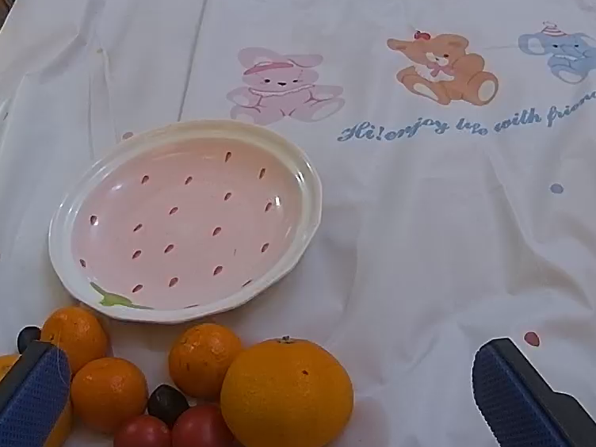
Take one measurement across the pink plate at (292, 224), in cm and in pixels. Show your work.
True size ≈ 19.8 cm
Edge pixels: (49, 258), (321, 186)
Apparent size = √((321 − 49)² + (258 − 186)²) = 281 px
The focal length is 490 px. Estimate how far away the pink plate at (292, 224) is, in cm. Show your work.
Distance from the camera = focal length × true size ÷ apparent size = 490 × 19.8 ÷ 281 = 34.5 cm
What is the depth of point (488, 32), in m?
0.505
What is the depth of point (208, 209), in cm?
37.2
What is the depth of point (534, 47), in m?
0.469
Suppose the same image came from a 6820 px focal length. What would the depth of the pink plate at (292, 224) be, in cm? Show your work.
Distance from the camera = focal length × true size ÷ apparent size = 6820 × 19.8 ÷ 281 = 480.6 cm
